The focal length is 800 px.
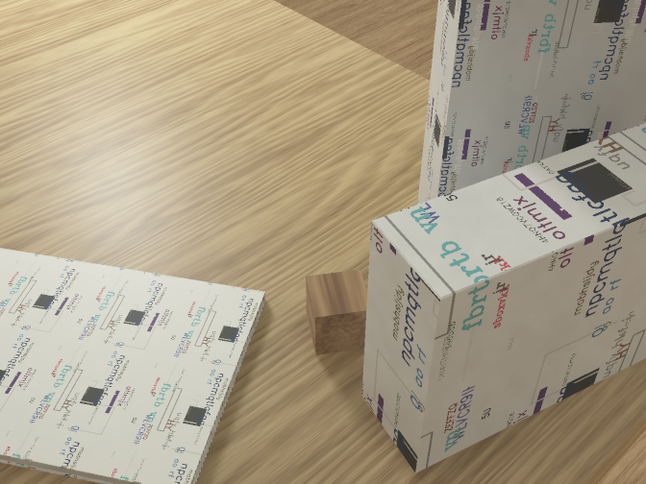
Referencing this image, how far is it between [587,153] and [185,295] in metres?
0.292

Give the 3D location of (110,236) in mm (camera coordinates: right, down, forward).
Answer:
(-170, -4, 639)

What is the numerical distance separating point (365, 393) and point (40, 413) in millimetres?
205

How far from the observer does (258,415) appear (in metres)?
0.513

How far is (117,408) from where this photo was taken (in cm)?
50.5

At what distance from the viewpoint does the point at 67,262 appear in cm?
60.2

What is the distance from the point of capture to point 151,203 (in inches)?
26.34

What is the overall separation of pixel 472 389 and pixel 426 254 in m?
0.098

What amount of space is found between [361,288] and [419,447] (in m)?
0.122

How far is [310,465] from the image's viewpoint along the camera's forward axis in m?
0.486

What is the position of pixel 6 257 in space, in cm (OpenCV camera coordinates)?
(-23.9, 1.2, 60.6)

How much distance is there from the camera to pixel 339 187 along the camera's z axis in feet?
2.244

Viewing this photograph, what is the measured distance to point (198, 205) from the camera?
66.6cm

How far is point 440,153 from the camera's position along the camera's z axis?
526 mm

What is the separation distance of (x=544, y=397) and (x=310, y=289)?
0.548 feet

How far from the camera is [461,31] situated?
1.514 feet

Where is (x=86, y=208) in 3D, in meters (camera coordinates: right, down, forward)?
(-0.196, -0.027, 0.664)
